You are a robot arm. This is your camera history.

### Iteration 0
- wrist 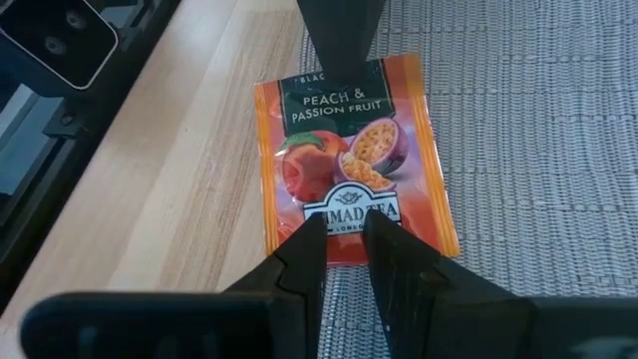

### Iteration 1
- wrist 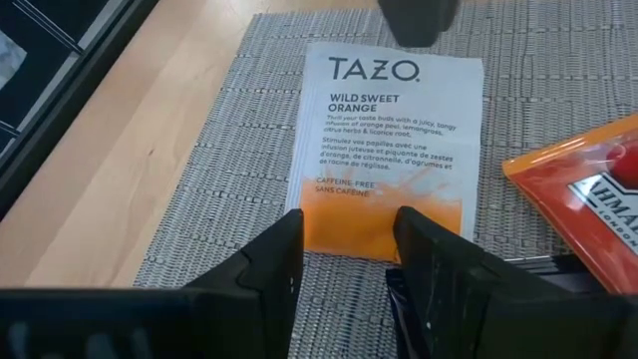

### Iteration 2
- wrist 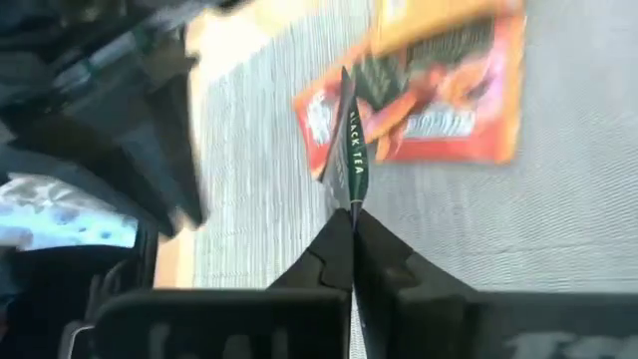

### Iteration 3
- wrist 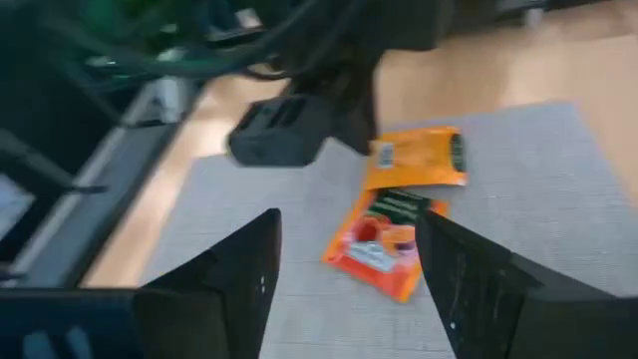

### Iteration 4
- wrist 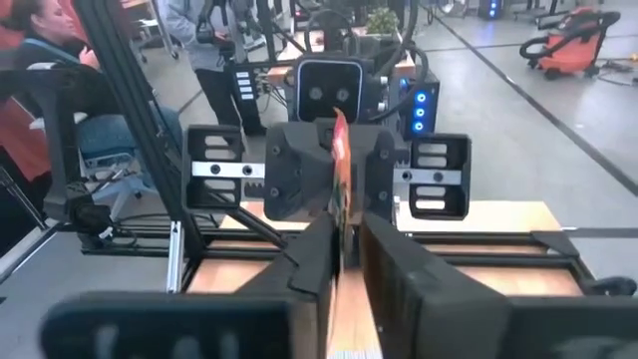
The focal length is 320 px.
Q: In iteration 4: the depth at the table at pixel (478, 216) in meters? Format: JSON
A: {"answer_m": 0.690}
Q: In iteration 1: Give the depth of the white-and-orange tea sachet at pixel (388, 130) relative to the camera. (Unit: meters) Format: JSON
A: {"answer_m": 0.107}
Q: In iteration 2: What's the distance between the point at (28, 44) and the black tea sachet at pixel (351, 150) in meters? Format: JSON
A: {"answer_m": 0.113}
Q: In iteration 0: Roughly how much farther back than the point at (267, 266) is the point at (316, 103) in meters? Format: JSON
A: {"answer_m": 0.047}
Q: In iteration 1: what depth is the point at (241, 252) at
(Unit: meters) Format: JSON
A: {"answer_m": 0.075}
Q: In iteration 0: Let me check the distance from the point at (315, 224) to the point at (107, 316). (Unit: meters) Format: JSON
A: {"answer_m": 0.062}
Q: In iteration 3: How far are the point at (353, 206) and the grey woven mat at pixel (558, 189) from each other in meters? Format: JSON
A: {"answer_m": 0.141}
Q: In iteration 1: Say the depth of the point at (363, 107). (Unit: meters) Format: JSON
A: {"answer_m": 0.111}
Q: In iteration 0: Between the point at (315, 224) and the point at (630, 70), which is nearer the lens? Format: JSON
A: {"answer": "point at (315, 224)"}
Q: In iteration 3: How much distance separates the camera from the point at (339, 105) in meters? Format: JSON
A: {"answer_m": 0.196}
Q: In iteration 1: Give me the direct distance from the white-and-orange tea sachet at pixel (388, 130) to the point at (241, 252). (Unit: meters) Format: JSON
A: {"answer_m": 0.062}
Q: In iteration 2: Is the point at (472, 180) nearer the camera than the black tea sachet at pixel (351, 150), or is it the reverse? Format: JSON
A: {"answer": "black tea sachet at pixel (351, 150)"}
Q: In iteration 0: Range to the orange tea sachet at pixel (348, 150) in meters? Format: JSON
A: {"answer_m": 0.109}
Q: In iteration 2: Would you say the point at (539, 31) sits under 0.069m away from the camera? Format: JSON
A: {"answer": false}
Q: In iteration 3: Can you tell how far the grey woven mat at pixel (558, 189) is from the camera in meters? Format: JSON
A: {"answer_m": 0.213}
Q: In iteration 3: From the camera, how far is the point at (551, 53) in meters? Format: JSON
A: {"answer_m": 0.291}
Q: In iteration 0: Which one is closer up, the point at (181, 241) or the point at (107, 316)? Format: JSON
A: {"answer": "point at (107, 316)"}
